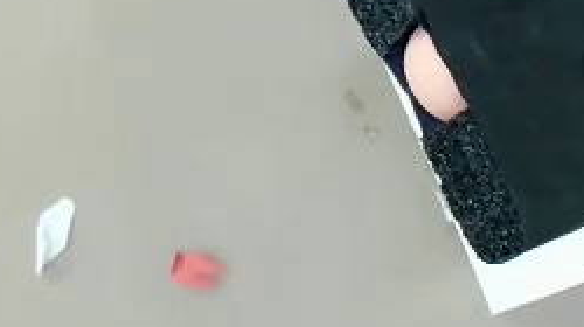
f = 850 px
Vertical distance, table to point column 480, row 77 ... 144 millimeters
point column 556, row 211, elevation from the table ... 142 millimeters
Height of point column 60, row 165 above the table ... 0 millimeters
